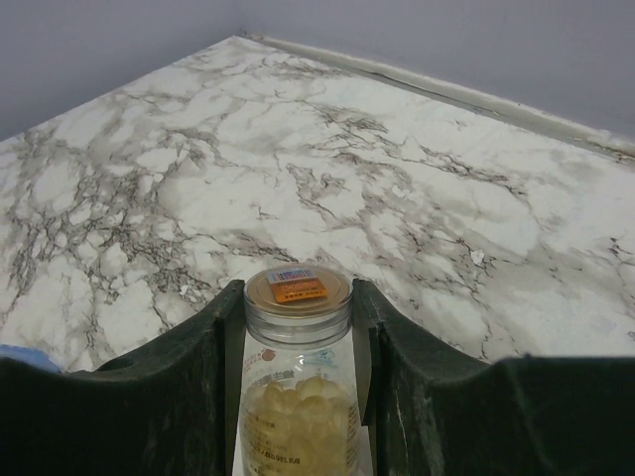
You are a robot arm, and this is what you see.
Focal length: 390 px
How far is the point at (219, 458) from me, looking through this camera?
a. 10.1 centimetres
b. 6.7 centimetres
a.
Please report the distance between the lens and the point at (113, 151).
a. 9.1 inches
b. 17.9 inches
b.
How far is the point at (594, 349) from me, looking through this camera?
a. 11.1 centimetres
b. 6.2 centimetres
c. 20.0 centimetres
c.
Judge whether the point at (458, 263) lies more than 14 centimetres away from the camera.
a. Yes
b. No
a.
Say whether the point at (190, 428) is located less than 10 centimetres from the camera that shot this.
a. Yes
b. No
a.
